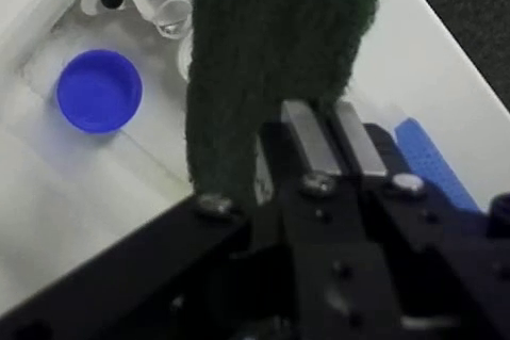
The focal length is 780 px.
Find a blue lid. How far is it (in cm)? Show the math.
Position in the image: (99, 87)
Edge pixels: (61, 110), (136, 72)
Size in the image = √((136 - 61)² + (110 - 72)²) = 84 px
Real size ≈ 3.8 cm
Depth = focal length · real size / size in the image = 780 · 3.8 / 84 = 35.3 cm
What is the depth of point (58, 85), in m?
0.35
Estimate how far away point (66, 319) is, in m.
0.10
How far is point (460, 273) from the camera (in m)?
0.10
